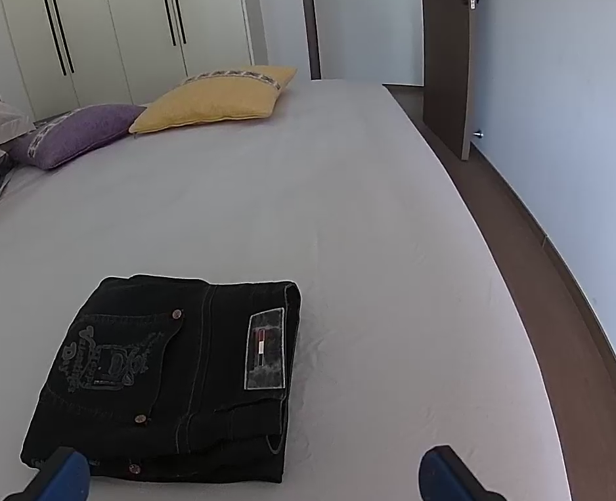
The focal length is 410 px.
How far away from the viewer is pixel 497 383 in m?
0.369

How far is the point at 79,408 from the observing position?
0.313 m

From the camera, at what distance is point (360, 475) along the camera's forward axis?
0.294 metres

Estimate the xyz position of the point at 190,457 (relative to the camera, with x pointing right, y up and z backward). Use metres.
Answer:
(-0.094, -0.168, -0.290)

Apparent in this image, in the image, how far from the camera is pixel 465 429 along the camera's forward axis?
32.8 cm

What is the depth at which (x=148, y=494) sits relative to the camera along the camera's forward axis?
275mm

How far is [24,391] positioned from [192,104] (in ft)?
2.861

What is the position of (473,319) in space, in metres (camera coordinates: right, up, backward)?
(0.194, -0.073, -0.441)

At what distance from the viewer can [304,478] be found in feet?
0.953

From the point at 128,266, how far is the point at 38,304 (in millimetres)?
147

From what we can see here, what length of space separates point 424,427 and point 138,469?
0.836ft

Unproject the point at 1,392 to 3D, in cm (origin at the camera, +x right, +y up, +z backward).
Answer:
(-35.9, -15.5, -35.7)

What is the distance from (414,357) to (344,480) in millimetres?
153

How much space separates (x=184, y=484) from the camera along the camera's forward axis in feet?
0.937

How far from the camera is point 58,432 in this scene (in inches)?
11.41

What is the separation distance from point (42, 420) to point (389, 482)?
12.71 inches

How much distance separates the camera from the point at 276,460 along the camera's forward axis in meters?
0.293

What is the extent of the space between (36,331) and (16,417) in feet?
0.446
